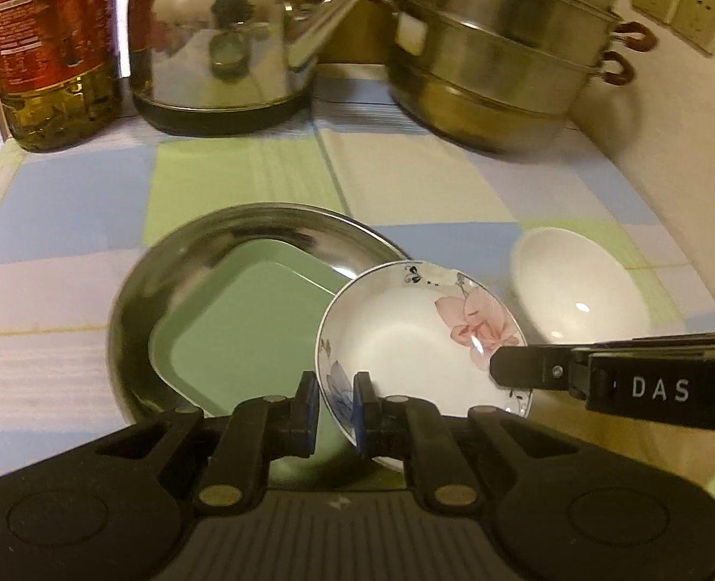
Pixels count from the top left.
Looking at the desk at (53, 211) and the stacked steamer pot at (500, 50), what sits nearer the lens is the desk.
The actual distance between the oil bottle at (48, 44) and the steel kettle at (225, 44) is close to 18.7 cm.
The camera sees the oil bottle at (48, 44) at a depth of 24.3 cm.
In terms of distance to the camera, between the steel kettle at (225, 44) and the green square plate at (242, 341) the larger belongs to the steel kettle.
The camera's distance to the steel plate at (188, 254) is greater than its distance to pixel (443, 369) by 7.0 cm.
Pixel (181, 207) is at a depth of 32.1 cm.
